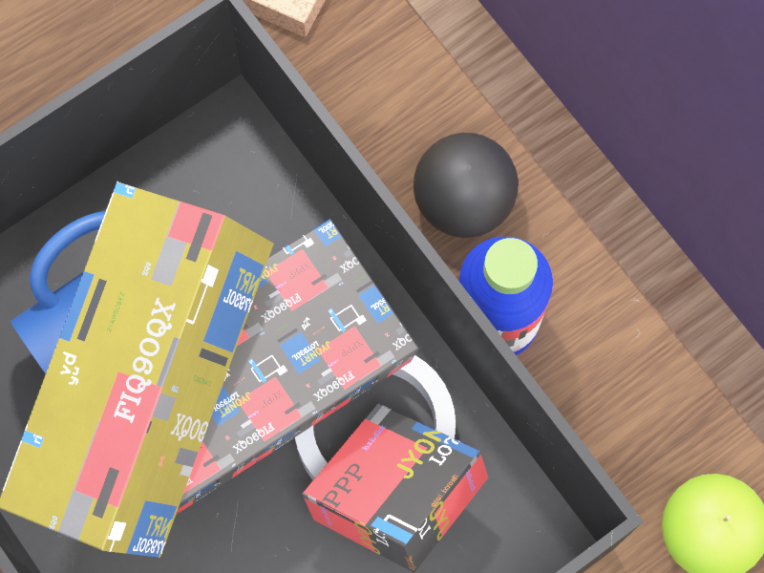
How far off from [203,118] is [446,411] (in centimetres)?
25.7

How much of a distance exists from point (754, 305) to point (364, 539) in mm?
1080

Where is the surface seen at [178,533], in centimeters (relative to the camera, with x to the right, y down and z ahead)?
(-12.6, 15.2, 106.2)

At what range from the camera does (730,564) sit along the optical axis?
1014mm

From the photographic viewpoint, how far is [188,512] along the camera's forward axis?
1065 mm

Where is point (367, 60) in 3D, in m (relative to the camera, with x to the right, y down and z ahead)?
(-0.010, -0.151, 1.152)

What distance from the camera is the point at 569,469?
1.002m

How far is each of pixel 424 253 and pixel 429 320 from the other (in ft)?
0.379

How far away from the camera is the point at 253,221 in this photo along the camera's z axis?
111.8 centimetres

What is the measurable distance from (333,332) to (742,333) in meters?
1.148

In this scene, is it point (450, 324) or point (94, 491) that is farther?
point (450, 324)

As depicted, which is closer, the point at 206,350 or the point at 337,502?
the point at 206,350

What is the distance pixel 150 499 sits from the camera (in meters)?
0.930

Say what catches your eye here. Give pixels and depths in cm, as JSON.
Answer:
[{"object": "ball", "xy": [465, 184], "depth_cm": 106.0}, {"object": "box", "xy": [136, 372], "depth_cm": 91.3}]

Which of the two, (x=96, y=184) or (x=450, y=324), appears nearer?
(x=450, y=324)

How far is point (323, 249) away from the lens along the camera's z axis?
1.012 meters

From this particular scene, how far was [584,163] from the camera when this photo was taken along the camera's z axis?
2110mm

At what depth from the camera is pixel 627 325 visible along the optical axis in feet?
3.620
